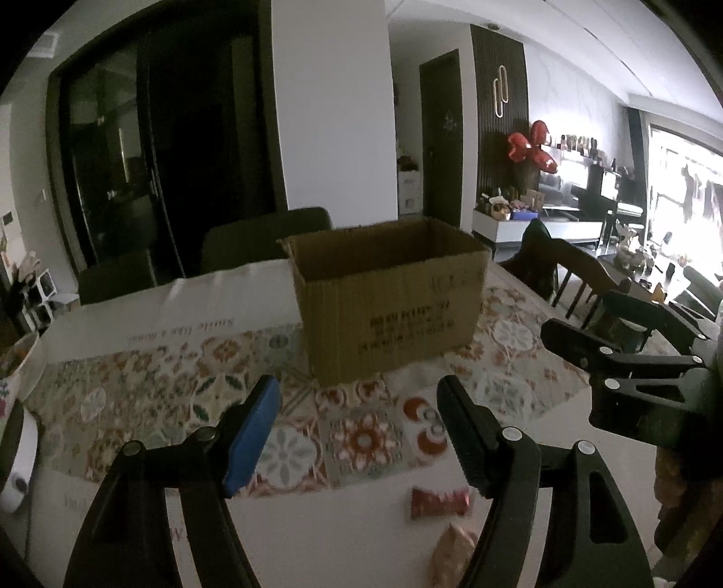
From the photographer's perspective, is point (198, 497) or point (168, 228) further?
point (168, 228)

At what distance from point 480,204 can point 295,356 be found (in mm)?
2442

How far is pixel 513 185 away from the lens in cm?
226.2

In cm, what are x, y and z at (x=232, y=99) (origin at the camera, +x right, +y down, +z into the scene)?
(-66.9, -110.9, 106.4)

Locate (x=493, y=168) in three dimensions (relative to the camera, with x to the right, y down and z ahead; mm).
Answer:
(1276, -1313, 2159)

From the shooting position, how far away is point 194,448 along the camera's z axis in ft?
0.219

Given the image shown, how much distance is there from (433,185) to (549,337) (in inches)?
132.62

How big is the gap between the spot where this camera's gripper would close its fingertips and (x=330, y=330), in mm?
160

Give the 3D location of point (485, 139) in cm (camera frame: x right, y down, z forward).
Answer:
(116.0, -152.8, 199.3)

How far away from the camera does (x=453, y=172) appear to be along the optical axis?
2589mm

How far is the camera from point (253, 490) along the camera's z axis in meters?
0.221

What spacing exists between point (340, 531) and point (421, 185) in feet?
12.081

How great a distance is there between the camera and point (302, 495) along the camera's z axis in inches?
8.66

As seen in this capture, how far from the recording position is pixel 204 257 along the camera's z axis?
0.656 m

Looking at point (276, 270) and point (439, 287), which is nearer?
point (439, 287)

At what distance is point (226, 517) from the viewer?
46 millimetres

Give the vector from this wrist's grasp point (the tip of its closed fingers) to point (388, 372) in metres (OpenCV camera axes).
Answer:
(0.039, 0.050, 0.223)

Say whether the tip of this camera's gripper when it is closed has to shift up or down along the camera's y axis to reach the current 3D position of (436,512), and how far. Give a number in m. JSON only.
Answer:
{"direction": "down", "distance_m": 0.145}

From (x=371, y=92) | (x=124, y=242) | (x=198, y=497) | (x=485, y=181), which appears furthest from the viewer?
(x=485, y=181)

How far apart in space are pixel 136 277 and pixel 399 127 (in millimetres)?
3950

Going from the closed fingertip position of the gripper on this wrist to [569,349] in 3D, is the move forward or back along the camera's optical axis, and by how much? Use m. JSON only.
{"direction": "back", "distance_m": 0.022}

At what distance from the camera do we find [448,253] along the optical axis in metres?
0.391

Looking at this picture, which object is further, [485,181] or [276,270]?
[485,181]

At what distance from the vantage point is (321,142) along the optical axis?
3.863 feet

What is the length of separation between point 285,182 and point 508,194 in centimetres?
207.2

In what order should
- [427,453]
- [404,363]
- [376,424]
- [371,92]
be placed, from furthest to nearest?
[371,92] → [404,363] → [376,424] → [427,453]

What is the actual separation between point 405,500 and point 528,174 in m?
2.859
